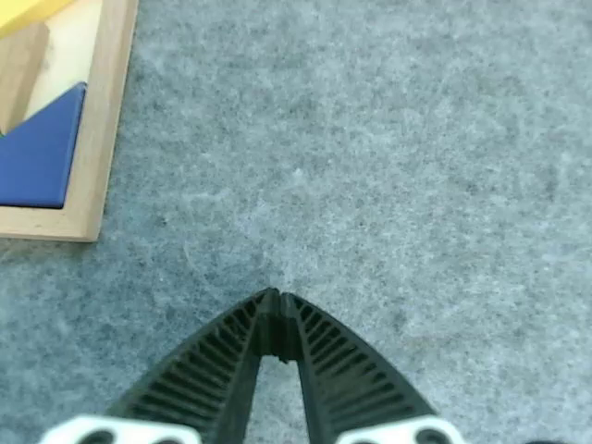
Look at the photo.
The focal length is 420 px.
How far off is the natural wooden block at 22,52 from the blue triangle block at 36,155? Around 4.7 cm
